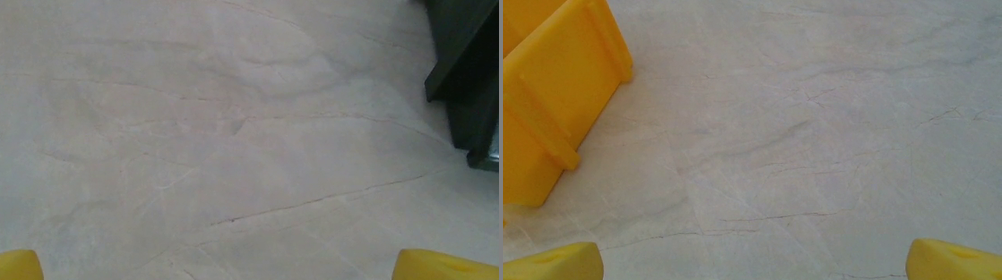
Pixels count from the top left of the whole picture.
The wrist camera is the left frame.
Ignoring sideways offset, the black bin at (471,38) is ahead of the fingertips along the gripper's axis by 3.1 inches.
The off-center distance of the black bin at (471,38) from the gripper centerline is 4.1 inches to the right.
